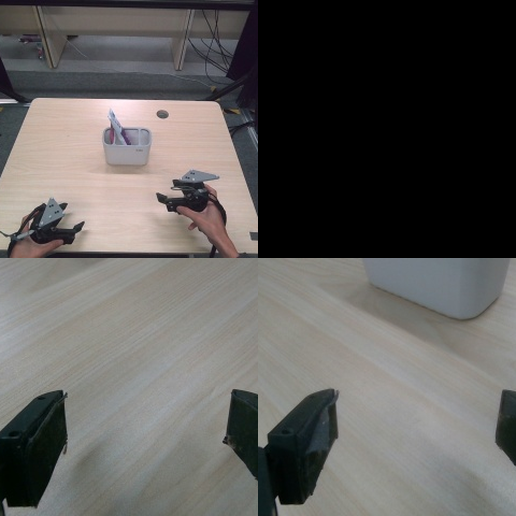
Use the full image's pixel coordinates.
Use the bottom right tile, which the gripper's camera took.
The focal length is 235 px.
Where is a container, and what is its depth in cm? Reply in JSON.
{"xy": [440, 283], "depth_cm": 19.6}
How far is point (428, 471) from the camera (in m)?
0.147
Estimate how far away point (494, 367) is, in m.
0.183
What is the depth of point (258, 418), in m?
0.189
